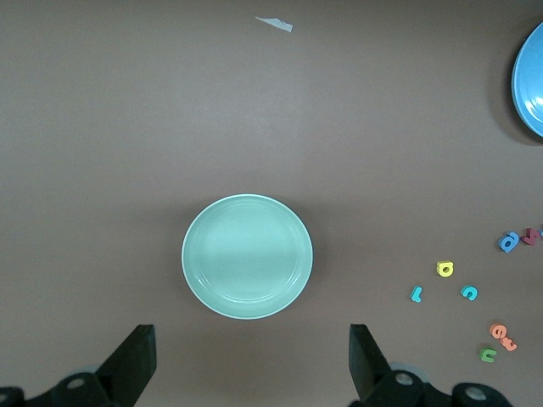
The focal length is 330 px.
range to the surface at (x=33, y=375) - 53.0 cm
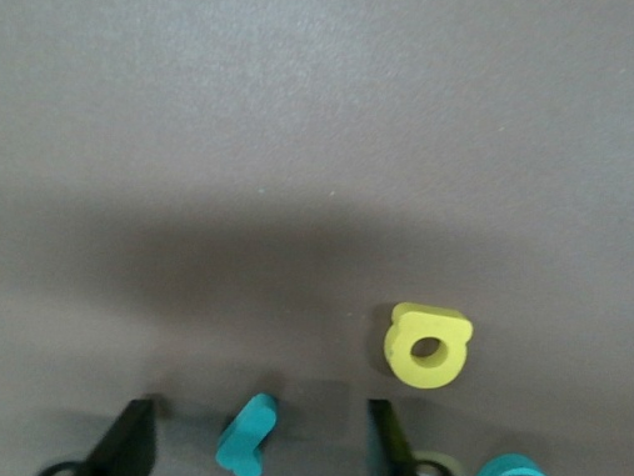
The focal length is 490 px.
range to the surface at (x=608, y=460) - 17.7 cm
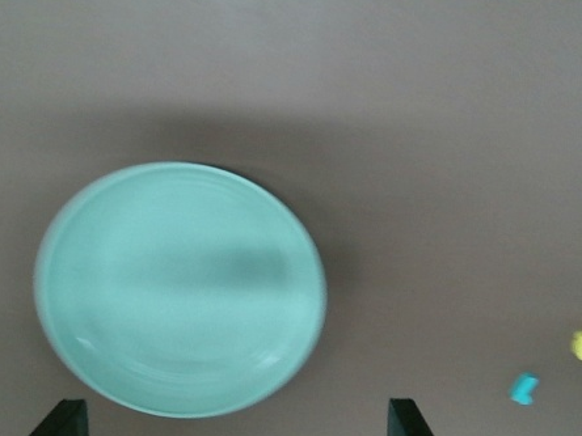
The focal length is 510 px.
range to the surface at (x=416, y=303) - 40.0 cm
